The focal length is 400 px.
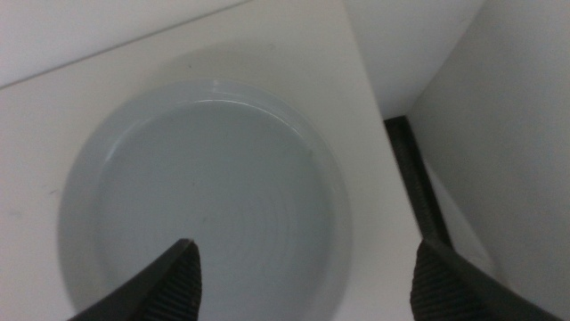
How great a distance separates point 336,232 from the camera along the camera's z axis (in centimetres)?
24.8

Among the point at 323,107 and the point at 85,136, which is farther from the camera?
the point at 85,136

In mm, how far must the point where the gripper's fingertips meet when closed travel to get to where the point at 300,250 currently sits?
134

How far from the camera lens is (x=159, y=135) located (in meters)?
0.27

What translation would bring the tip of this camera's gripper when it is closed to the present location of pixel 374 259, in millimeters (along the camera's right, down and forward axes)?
(50, 26, 125)

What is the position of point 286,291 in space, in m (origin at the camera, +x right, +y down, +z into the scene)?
(0.004, 0.079, 0.249)

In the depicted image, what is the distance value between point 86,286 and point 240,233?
0.359 ft

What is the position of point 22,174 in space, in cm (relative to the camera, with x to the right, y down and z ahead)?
(-18.1, 0.8, 28.5)

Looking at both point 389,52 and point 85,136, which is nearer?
point 85,136

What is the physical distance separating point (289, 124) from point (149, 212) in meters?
0.11

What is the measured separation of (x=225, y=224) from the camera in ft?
0.85

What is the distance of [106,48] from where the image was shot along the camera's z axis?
0.29 meters

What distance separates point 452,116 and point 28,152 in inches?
19.41

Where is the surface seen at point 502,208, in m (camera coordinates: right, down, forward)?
(0.282, 0.057, 0.509)

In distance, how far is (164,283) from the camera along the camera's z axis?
90mm

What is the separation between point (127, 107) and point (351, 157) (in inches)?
6.11

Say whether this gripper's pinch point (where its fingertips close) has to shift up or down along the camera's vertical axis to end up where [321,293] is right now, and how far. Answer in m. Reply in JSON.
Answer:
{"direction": "down", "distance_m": 0.048}

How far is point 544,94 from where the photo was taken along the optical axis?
347 millimetres

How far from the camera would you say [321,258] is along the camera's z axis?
0.25m

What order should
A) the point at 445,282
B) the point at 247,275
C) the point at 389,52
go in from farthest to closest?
the point at 389,52
the point at 247,275
the point at 445,282

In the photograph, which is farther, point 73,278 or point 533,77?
point 533,77

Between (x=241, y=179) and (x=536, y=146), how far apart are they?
11.93 inches

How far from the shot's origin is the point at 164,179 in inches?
10.64

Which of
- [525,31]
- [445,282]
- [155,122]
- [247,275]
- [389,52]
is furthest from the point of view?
[389,52]

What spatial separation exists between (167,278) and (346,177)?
0.17 m

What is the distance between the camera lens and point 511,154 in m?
0.44

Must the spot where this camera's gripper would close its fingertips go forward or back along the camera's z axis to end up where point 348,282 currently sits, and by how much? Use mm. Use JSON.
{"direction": "forward", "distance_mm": 125}
